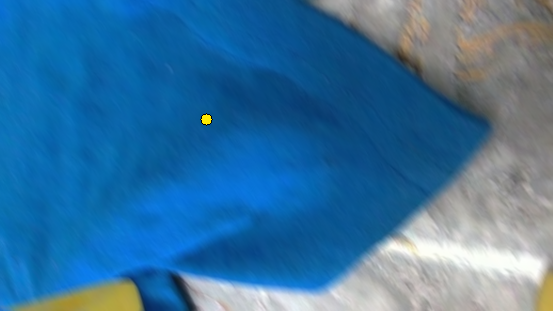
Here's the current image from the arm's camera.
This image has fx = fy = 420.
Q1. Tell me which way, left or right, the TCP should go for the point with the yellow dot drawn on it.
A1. Left.

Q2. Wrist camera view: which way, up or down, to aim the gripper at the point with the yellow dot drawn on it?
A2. Up.

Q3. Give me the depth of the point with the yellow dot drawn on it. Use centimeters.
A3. Approximately 11.2 centimetres.

